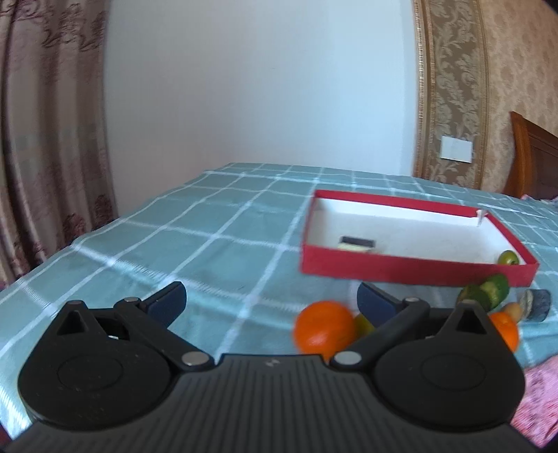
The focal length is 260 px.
Would you say the desk at (216,223) is behind the surface at (178,33), depth-wise, from the camera's view? (Y/N)

N

Estimate the true distance between the dark green fruit at (487,296) and the red box at (401,270).

About 0.095m

I'd like the distance from the camera to the big orange at (324,329).

About 0.150m

Q: distance between the big orange at (324,329) and the desk at (216,223)?

About 0.257m

Estimate how far from the lens the dark green fruit at (487,296) is.

About 0.172m

How far into the scene is the red box at (401,270), counting from the camera?

About 0.227m

